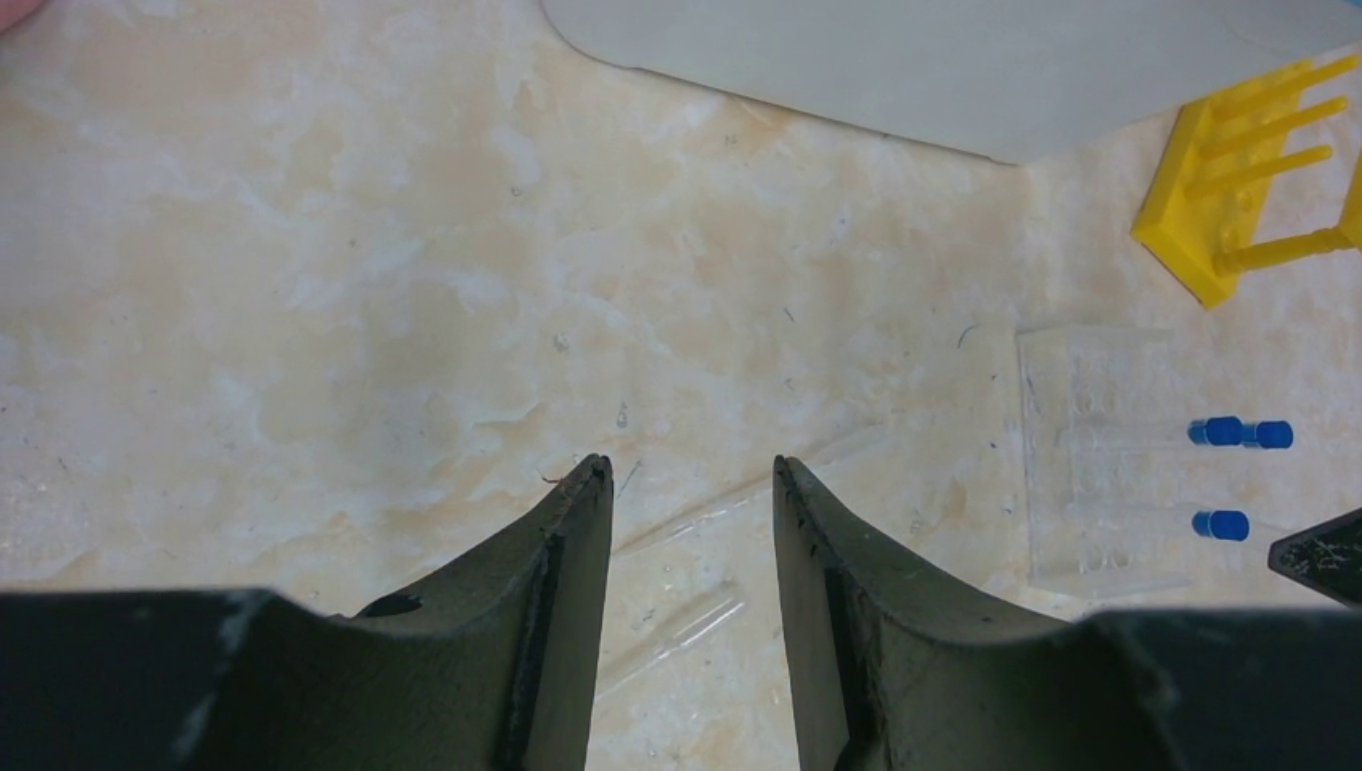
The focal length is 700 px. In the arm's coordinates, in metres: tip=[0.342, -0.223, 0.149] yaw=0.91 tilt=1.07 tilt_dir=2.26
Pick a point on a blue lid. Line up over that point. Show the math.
Blue lid: at (1274, 437)
Going straight down, the gripper lands at: (568, 485)
Offset right in the image: about 0.296 m
Offset up in the image: about 0.021 m
Image right, in the arm's axes = (cos(yaw), sin(yaw)) = (cos(0.91), sin(0.91)) = (0.614, 0.790)
Image up, in the arm's axes = (-sin(yaw), cos(yaw)) = (-0.790, 0.614)
Move = offset right * image right + offset up * image up = 0.296 * (0.614, 0.790) + 0.021 * (-0.790, 0.614) = (0.165, 0.247) m
Goal = tip + move = (0.342, -0.223) + (0.165, 0.247) = (0.507, 0.024) m
Distance to move = sqrt(0.165^2 + 0.247^2) = 0.297 m
Lined up before moving (within 0.02 m)? 0.297 >= 0.02, so no
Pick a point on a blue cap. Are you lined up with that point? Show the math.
Blue cap: at (1223, 526)
Going straight down, the gripper lands at: (568, 485)
Offset right in the image: about 0.262 m
Offset up in the image: about -0.017 m
Image right, in the arm's axes = (cos(yaw), sin(yaw)) = (cos(0.91), sin(0.91)) = (0.614, 0.790)
Image up, in the arm's axes = (-sin(yaw), cos(yaw)) = (-0.790, 0.614)
Move = offset right * image right + offset up * image up = 0.262 * (0.614, 0.790) + (-0.017) * (-0.790, 0.614) = (0.174, 0.197) m
Goal = tip + move = (0.342, -0.223) + (0.174, 0.197) = (0.516, -0.026) m
Distance to move = sqrt(0.174^2 + 0.197^2) = 0.263 m
Lined up (within 0.02 m)? 0.263 >= 0.02, so no
